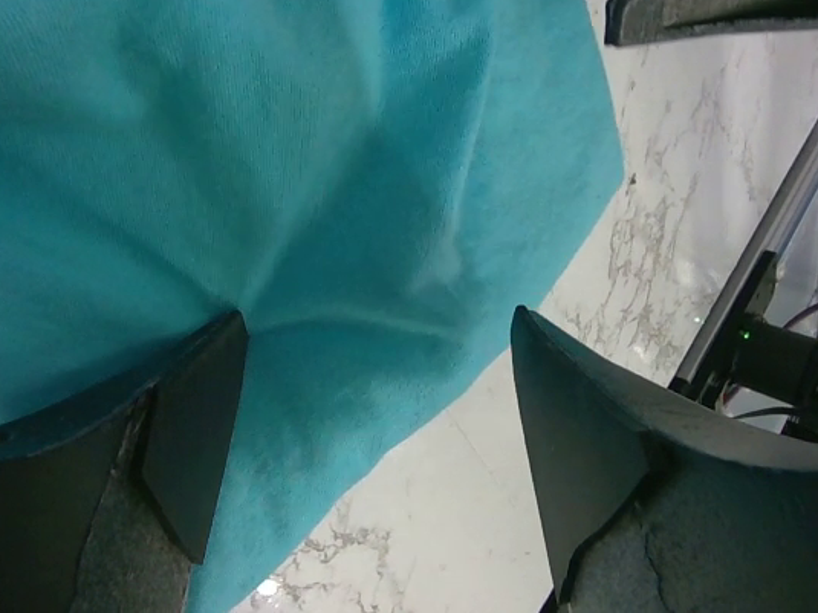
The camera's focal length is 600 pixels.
Query: What's the lateral misalignment of the teal cloth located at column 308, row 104 relative to the jaws?
Result: 14 mm to the left
Query: Looking down the gripper's axis, how far ahead of the tips is the teal cloth?
Result: 24 mm
